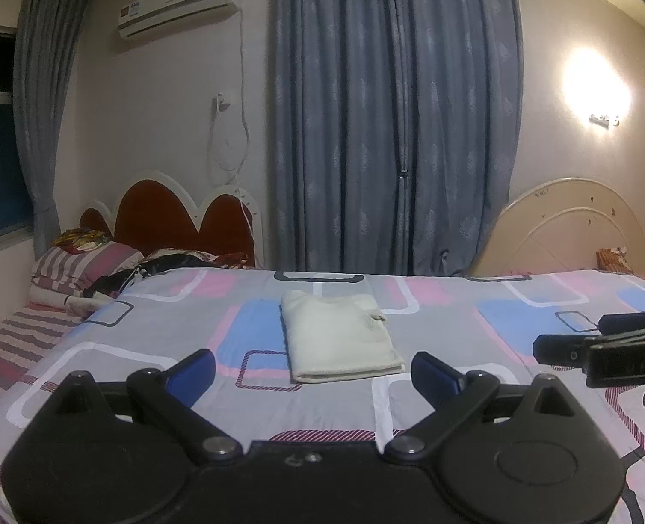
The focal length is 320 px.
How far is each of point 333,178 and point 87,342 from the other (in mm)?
1326

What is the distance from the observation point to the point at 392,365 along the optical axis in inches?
18.81

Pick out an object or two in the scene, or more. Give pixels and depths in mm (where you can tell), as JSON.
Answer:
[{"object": "folded cream garment", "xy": [339, 337], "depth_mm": 544}, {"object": "striped pillow", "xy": [82, 262], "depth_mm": 1246}, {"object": "wall lamp", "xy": [597, 87]}, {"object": "red scalloped headboard", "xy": [172, 219], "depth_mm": 1671}, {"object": "patterned bedsheet", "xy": [450, 322], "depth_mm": 617}, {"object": "air conditioner", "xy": [177, 11]}]

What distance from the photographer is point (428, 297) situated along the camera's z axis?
73.2 centimetres

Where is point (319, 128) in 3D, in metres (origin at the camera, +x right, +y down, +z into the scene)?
(-0.011, -0.663, 1.489)

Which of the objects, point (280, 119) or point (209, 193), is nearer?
point (280, 119)

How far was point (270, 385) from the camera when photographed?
0.446m

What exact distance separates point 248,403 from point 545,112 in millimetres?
2048

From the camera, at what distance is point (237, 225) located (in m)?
1.669

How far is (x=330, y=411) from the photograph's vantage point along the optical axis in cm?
39.2

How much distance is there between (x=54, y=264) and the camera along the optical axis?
1.237 m

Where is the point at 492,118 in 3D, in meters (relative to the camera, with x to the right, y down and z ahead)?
(0.892, -0.763, 1.374)

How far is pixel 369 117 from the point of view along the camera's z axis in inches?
58.48

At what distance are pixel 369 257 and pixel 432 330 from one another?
1108 mm

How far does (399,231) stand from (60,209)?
216.5 centimetres

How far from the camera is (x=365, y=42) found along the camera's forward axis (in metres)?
1.336

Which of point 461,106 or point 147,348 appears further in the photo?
point 461,106
